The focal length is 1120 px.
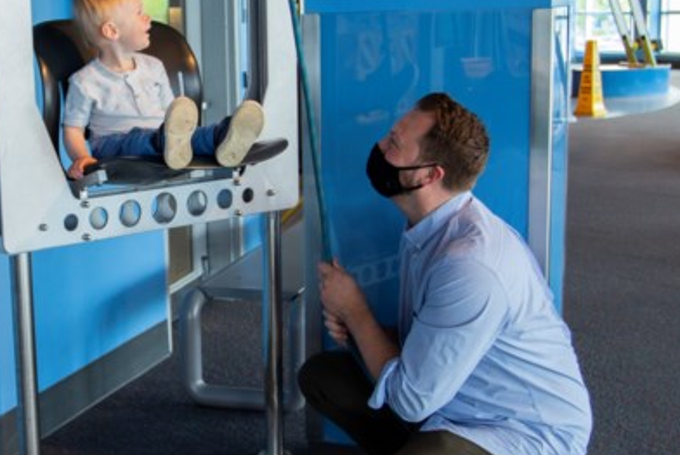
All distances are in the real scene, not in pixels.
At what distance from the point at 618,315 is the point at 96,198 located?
302 cm

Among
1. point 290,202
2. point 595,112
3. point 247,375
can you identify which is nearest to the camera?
point 290,202

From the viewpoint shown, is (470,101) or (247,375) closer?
(470,101)

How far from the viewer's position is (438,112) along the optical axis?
2485 millimetres

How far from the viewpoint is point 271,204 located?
2.62 meters

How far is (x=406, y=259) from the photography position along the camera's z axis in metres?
2.61

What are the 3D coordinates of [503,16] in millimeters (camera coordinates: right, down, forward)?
(410, -530, 2828)

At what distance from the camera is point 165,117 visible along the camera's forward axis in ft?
7.52

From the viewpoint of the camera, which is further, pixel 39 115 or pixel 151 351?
pixel 151 351

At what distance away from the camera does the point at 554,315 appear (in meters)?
2.58

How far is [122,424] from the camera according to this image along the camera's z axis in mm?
3617

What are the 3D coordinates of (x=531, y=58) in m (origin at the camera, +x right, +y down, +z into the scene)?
(0.48, -0.43, 2.83)

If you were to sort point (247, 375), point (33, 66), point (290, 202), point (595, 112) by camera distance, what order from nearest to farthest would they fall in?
1. point (33, 66)
2. point (290, 202)
3. point (247, 375)
4. point (595, 112)

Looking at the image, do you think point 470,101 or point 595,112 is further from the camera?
point 595,112

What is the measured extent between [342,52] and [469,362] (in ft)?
3.17

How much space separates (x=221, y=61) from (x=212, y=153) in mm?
2451

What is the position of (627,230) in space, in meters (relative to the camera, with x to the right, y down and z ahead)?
(1.63, 0.01, 6.48)

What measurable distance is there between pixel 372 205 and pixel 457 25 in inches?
20.2

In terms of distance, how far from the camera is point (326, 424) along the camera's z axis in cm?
309

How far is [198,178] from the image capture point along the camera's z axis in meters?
2.46

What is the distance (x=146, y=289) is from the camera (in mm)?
4195

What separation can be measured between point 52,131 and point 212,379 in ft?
5.95

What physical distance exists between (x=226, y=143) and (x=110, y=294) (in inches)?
70.4
